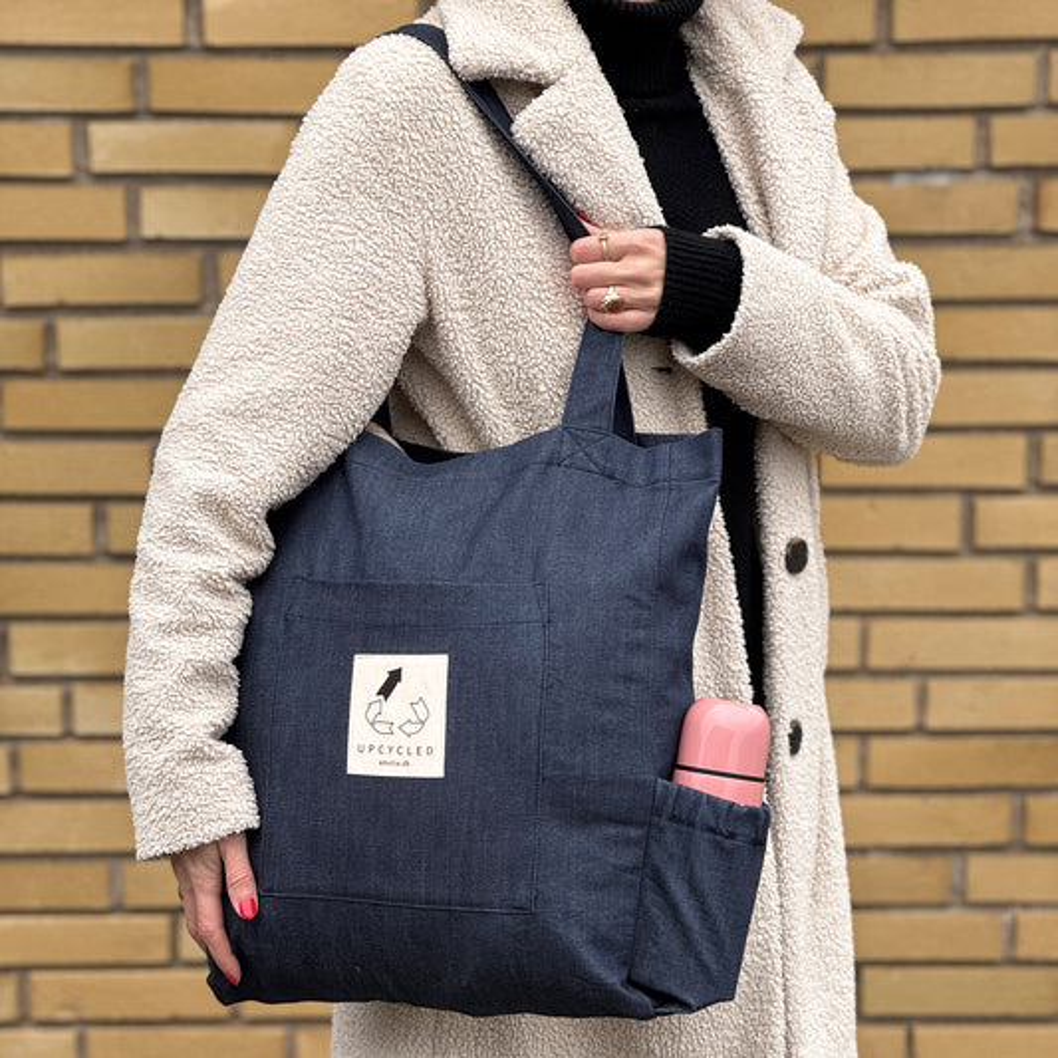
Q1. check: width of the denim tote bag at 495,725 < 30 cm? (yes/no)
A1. no

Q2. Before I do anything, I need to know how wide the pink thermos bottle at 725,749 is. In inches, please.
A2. 2.5 in or so.

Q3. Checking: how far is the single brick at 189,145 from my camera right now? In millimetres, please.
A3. The depth is 2011 mm.

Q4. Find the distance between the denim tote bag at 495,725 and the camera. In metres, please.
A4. 1.329 m.

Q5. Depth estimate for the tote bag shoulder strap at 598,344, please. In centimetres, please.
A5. That's 142.1 cm.

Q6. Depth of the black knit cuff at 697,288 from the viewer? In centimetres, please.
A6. It's 143.6 cm away.

